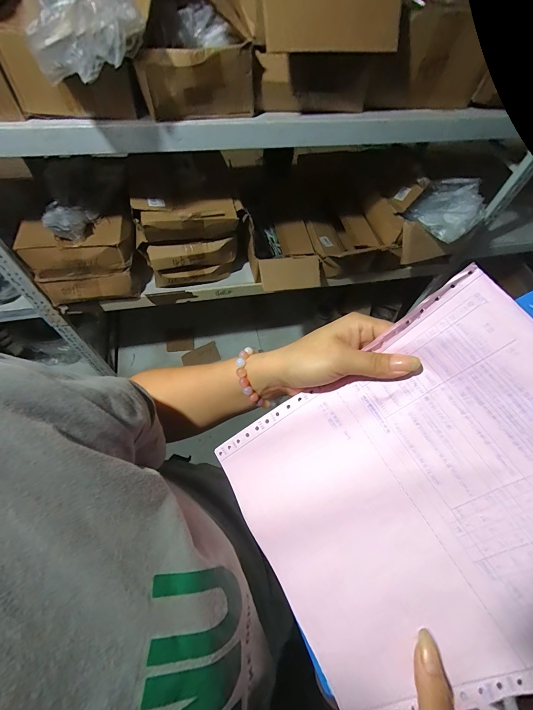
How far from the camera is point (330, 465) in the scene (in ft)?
0.835

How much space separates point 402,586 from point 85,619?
0.212 meters

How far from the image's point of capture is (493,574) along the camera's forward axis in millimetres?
203

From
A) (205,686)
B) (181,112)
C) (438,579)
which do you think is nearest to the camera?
(205,686)

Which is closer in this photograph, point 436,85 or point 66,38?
point 66,38

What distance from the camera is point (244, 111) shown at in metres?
0.614

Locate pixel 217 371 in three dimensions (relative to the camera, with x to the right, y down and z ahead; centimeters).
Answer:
(-5.1, 1.8, 31.3)

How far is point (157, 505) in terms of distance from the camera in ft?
0.627

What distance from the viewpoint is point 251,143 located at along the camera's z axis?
651 millimetres

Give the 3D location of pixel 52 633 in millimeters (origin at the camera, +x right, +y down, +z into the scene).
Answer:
(-98, 128, 138)

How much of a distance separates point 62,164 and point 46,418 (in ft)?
3.489

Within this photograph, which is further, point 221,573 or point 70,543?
point 221,573

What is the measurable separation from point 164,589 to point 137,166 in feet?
3.248

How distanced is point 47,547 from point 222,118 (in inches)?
28.97

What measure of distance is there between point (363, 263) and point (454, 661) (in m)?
0.967

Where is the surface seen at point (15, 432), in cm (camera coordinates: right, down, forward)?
(-12.6, 3.9, 15.1)

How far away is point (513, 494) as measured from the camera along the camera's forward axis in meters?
0.202

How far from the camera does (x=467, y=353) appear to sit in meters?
0.212

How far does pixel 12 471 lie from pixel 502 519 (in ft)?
0.968

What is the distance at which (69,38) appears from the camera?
0.421 meters

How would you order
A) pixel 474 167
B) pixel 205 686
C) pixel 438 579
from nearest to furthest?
pixel 205 686 → pixel 438 579 → pixel 474 167

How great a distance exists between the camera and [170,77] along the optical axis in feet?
1.706

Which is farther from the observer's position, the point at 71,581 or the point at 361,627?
the point at 361,627
